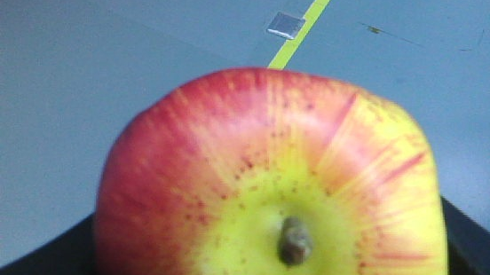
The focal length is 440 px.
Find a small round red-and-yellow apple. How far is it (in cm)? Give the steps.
Pixel: (267, 194)
Edge pixels: (98, 194), (438, 194)
Size in the image = 438 - 98 = 340 px
True size: about 6.7 cm
Depth = focal length * true size / size in the image = 440 * 6.7 / 340 = 8.7 cm
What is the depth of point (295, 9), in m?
1.698
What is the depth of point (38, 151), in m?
1.420
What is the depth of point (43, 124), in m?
1.476
